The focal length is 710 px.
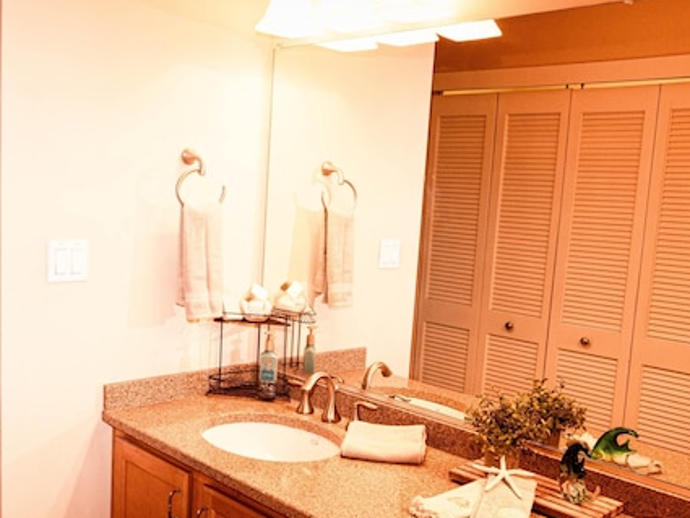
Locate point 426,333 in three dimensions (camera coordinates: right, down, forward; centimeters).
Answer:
(22, 21, 197)

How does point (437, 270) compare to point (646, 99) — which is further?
point (437, 270)

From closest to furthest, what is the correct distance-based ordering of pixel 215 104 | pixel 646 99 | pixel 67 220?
1. pixel 646 99
2. pixel 67 220
3. pixel 215 104

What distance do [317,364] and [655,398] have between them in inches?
41.3

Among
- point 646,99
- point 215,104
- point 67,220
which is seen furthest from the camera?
point 215,104

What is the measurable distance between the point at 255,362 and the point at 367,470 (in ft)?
2.56

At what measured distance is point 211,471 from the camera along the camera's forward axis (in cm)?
167

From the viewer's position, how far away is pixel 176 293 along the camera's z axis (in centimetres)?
215

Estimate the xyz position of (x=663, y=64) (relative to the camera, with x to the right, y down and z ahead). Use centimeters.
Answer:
(67, -41, 157)

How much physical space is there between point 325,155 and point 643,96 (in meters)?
1.01

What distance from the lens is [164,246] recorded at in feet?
6.92

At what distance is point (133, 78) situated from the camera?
1.99 m

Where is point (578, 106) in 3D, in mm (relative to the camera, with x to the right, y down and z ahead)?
(531, -347, 1683)

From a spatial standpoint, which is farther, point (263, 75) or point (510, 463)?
point (263, 75)

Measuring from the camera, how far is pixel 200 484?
1734 mm

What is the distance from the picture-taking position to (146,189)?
205 cm

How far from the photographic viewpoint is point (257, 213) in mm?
2373

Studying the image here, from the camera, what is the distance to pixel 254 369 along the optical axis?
236 cm

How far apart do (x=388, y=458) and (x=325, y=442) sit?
282 mm

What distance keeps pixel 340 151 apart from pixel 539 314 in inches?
34.0

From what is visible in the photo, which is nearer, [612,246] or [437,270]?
[612,246]

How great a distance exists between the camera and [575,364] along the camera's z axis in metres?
1.70

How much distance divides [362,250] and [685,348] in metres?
0.97
